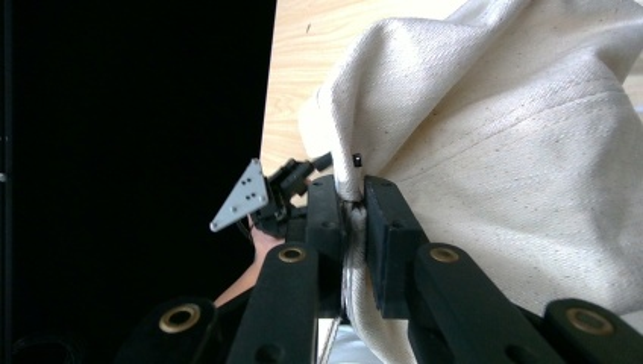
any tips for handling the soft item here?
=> pinch it firmly by a folded edge and move slowly so it doesn't slip or bunch up.
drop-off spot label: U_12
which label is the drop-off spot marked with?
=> U_12
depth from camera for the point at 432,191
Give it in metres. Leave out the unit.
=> 0.195
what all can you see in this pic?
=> a black gripper, a piece of off-white fabric, a light wood surface, part of another black and grey device, and a bit of someone's arm or hand.
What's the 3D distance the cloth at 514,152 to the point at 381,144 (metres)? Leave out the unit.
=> 0.080
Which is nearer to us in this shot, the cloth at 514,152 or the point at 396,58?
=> point at 396,58
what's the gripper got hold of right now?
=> a fold of off-white fabric
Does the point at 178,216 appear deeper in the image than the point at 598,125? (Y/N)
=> Y
